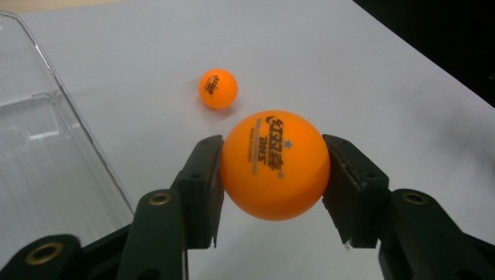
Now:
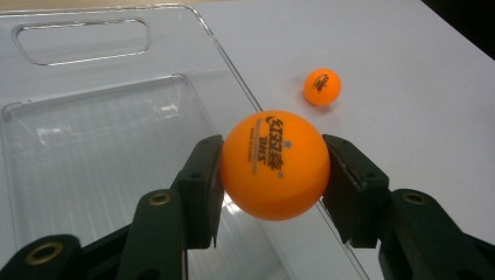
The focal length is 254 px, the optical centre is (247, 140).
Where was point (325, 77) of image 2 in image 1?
[215, 79]
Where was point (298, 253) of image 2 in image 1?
out of view
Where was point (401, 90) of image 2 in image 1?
[313, 80]
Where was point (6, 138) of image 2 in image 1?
out of view
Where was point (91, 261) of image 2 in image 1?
on the gripper
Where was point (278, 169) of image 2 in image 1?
moved
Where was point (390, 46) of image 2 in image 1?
[303, 35]
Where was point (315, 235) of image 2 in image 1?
[211, 256]
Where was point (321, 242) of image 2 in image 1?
[217, 263]
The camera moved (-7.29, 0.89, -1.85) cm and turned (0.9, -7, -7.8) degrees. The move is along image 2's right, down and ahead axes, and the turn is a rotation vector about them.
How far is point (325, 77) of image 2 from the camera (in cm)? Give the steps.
Match in image 1: (215, 79)
Lens distortion: small
With the camera's turn undone = (215, 79) rotated by (-0.9, 7, 7.8) degrees = (254, 82)
Parallax in x = 254 - 325 = -71 px
Pixels from centre = 254 - 247 = 7 px
Depth = (focal length × move right - pixels from centre × move ahead) / parallax = (254 × (-7.29) - 7 × (-1.85)) / (-71) = (-1851.66 - (-12.95)) / (-71) = -1838.71 / (-71) = 25.9 cm
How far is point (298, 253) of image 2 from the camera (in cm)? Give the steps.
Match in image 1: out of view, so can't triangulate
Depth ≈ 19.9 cm
